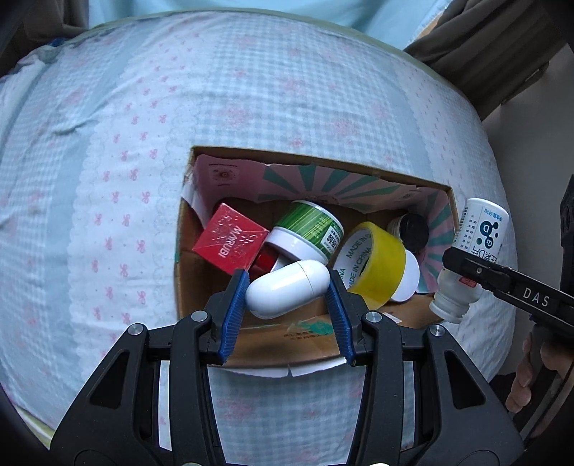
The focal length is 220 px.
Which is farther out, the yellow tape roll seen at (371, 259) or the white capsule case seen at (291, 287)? the yellow tape roll
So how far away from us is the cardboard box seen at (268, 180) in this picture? 20.7 centimetres
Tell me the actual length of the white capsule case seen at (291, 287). 4.2 centimetres
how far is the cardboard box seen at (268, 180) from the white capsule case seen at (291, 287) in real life 13.2 centimetres
